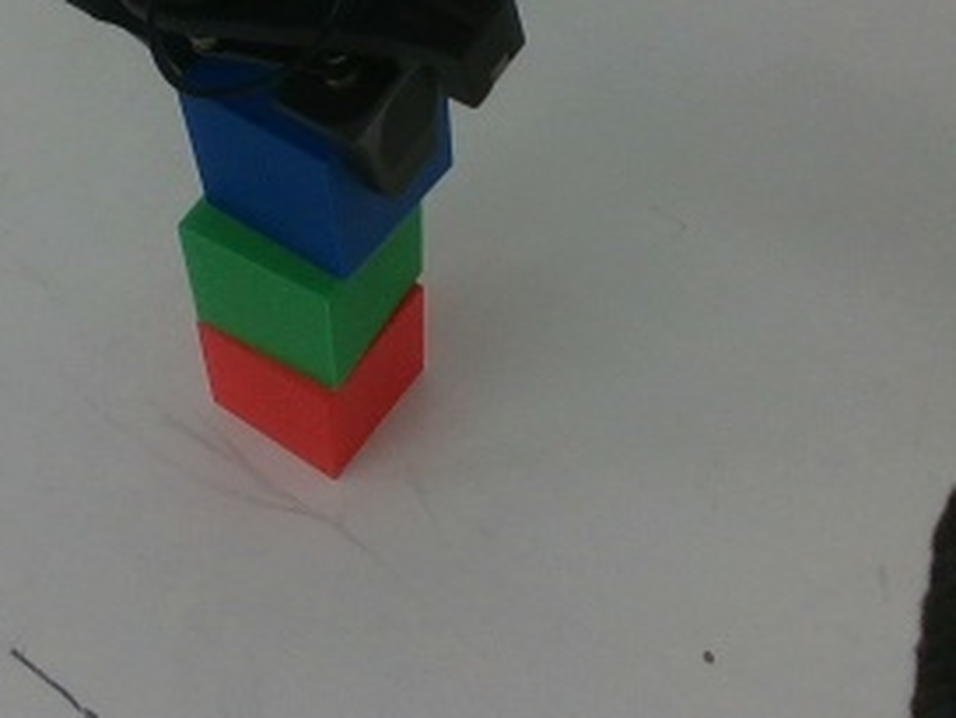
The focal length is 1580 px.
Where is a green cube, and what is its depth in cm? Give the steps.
Pixel: (309, 313)
Edges: (193, 294), (399, 298)
Span in pixels = √((399 - 193)² + (298 - 294)²) = 206 px
Physical span ≈ 6.0 cm
Depth = focal length · physical span / span in pixels = 1580 · 6.0 / 206 = 46.0 cm
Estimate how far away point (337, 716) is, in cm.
45.9
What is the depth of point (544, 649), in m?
0.470
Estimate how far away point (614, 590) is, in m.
0.480
